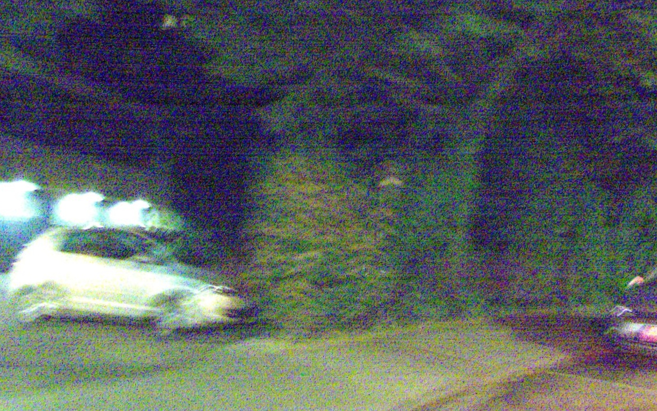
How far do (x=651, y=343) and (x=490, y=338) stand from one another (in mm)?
2028

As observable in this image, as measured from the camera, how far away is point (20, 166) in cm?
1524

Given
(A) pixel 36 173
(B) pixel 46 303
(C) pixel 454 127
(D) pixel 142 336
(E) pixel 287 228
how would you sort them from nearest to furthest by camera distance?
(E) pixel 287 228 < (D) pixel 142 336 < (B) pixel 46 303 < (C) pixel 454 127 < (A) pixel 36 173

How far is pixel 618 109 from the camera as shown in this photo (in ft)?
48.9

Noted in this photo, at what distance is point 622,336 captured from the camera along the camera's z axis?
301 inches

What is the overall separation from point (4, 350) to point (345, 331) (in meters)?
4.45

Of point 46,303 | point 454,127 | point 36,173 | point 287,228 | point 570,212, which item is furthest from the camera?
point 36,173

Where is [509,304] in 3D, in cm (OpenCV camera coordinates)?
(342, 180, 1065)

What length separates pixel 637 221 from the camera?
51.0 ft

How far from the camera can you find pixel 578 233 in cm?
1270

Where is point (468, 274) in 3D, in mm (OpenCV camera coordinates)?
(2603, 1231, 10470)

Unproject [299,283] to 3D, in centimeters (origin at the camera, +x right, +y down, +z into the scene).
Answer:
(-37, 96, 727)

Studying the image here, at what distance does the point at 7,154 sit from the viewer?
1486 cm

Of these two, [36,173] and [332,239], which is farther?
[36,173]

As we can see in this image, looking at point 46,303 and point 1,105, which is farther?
point 1,105

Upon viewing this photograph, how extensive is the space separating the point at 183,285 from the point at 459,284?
485cm

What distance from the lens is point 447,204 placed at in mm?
10254

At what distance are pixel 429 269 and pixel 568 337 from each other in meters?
2.34

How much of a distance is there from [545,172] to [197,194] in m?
12.9

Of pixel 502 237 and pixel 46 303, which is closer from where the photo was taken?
pixel 46 303

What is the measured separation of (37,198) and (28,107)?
9.25 ft

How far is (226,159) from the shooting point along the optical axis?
2100 cm

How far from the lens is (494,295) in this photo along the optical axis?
1093 cm
